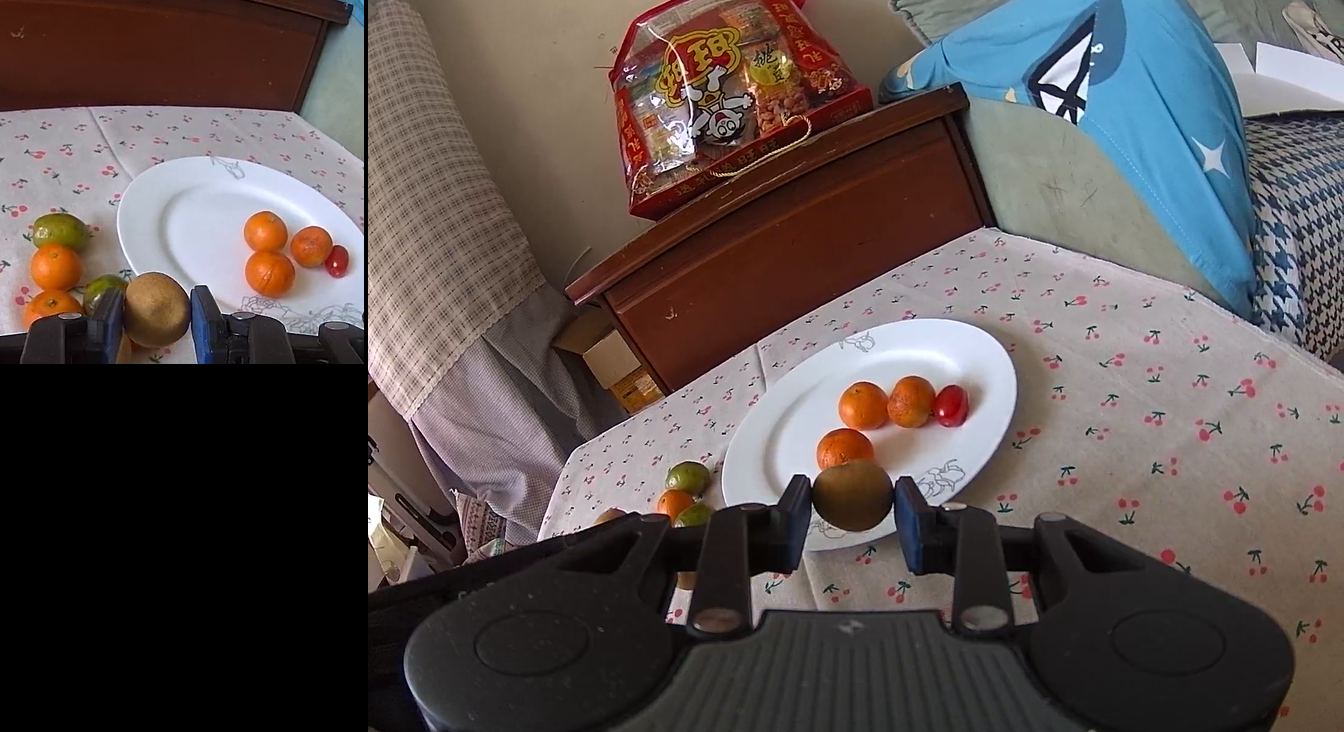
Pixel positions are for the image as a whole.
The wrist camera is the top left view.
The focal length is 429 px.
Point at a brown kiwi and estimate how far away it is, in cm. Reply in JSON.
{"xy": [157, 308], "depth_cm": 13.6}
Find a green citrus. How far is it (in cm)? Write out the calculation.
Pixel: (60, 232)
Edges: (33, 228), (90, 235)
Apparent size = √((90 − 33)² + (235 − 228)²) = 57 px
Actual size ≈ 3.7 cm
Depth = focal length × actual size / apparent size = 429 × 3.7 / 57 = 27.8 cm
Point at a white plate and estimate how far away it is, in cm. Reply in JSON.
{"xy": [195, 222], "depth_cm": 32.0}
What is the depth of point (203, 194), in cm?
34.9
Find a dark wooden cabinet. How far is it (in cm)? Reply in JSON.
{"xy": [126, 45], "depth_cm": 43.9}
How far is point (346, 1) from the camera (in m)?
0.490
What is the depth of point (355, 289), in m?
0.284
